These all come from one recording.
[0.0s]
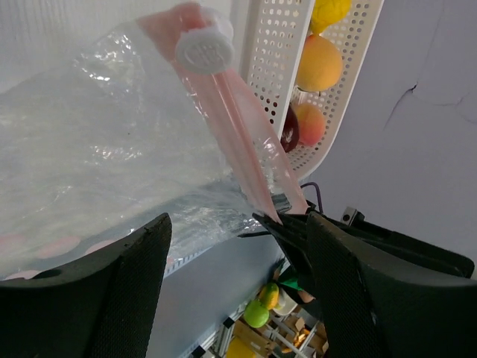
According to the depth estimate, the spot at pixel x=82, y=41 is 8.7 inches from the camera.
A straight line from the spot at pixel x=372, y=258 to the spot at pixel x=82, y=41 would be 9.7 inches long.
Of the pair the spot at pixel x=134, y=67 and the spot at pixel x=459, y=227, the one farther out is the spot at pixel x=459, y=227.
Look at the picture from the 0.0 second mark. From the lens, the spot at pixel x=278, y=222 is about 9.3 inches away.
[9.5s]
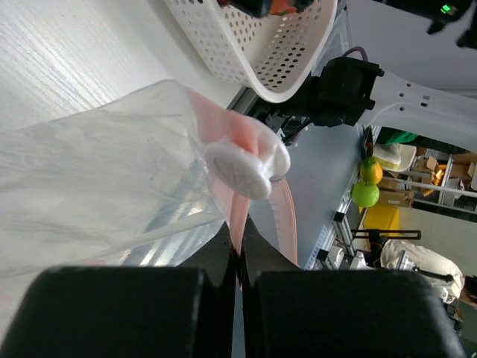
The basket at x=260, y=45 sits 16.2 inches from the camera.
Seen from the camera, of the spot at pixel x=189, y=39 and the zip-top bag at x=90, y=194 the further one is the spot at pixel x=189, y=39.
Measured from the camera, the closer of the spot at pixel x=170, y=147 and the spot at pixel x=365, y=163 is the spot at pixel x=170, y=147.
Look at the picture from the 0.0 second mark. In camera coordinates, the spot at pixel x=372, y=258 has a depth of 3.4 inches.
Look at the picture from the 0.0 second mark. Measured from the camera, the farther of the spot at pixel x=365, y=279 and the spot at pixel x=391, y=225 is the spot at pixel x=391, y=225.
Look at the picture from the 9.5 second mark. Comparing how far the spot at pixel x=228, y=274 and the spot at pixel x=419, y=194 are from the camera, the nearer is the spot at pixel x=228, y=274.
